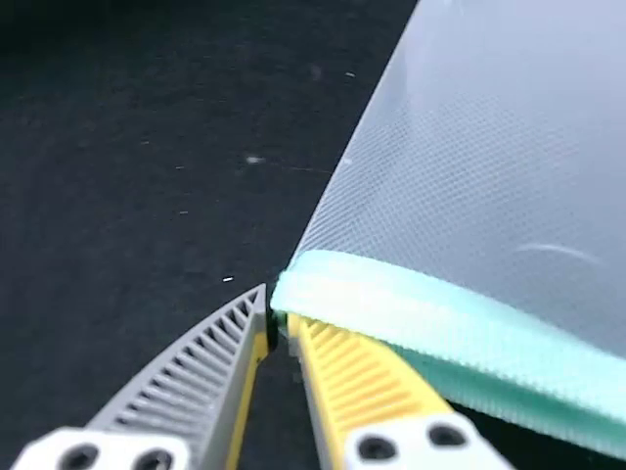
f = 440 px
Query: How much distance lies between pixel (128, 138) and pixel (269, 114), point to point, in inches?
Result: Looks like 2.9 inches.
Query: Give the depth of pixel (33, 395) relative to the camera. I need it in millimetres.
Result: 173 millimetres, roughly.
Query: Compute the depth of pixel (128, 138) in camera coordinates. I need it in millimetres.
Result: The camera is 222 millimetres from pixel (128, 138).
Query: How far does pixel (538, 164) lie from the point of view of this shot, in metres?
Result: Looks like 0.160 metres.
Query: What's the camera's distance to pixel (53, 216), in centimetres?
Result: The camera is 21.0 centimetres from pixel (53, 216).
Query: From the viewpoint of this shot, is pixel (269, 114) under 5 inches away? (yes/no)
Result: no
